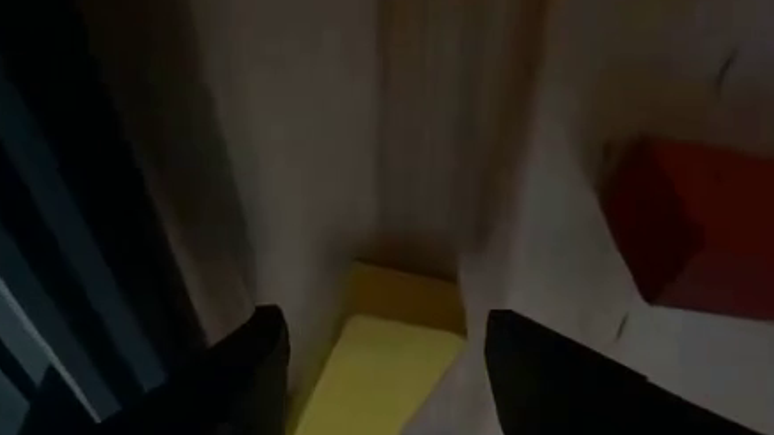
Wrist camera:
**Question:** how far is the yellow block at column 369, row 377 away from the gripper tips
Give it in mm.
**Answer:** About 12 millimetres

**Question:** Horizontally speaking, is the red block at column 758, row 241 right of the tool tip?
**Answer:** Yes

